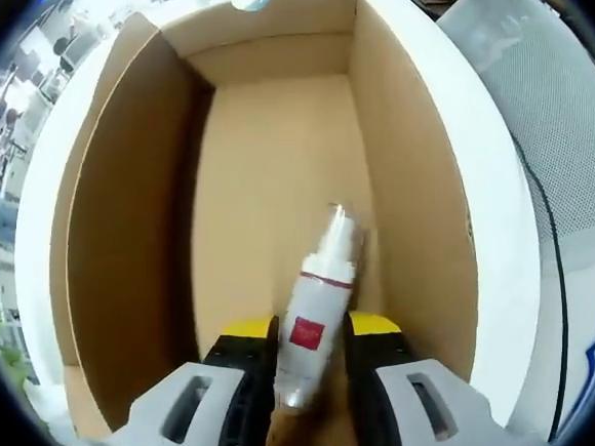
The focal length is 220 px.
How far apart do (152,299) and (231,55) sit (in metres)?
0.19

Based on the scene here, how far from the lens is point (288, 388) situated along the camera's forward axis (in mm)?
86

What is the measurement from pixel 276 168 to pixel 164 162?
8.2 cm

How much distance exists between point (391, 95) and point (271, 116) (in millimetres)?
101

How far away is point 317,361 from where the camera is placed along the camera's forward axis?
0.294ft

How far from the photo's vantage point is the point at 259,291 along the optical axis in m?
0.13

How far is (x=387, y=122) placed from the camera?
0.325 ft

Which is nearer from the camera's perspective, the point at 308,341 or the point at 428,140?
the point at 428,140

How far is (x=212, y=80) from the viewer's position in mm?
159

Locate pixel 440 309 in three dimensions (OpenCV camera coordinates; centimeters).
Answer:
(5.2, 3.2, 6.2)

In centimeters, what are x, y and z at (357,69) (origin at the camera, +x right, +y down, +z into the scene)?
(4.4, -11.6, 13.0)

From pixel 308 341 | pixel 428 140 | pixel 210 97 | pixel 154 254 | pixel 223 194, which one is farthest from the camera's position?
pixel 210 97

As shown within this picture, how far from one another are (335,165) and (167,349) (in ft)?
0.57

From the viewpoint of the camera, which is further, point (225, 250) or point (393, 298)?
point (225, 250)

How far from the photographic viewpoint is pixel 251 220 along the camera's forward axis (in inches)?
5.61

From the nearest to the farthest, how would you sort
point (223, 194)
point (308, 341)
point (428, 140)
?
point (428, 140) < point (308, 341) < point (223, 194)

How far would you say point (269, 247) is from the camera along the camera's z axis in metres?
0.14

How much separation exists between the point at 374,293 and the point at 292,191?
0.283 ft

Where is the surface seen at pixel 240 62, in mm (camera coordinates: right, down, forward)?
(-50, -137, 143)

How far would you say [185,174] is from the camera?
152mm

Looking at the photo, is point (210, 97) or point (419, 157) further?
point (210, 97)

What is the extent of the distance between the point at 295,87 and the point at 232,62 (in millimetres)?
62

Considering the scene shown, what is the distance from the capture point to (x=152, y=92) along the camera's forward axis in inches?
4.16
